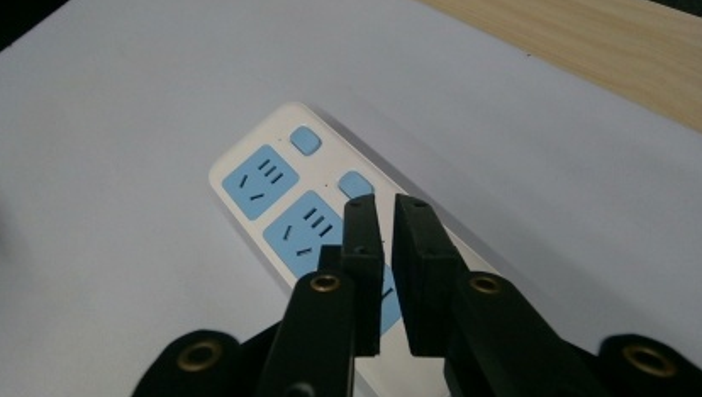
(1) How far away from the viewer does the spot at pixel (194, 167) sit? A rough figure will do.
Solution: 25 cm
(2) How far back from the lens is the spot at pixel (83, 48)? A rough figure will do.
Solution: 33 cm
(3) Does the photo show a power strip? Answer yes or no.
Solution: yes
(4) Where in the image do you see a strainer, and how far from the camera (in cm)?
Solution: This photo doesn't show any strainer.
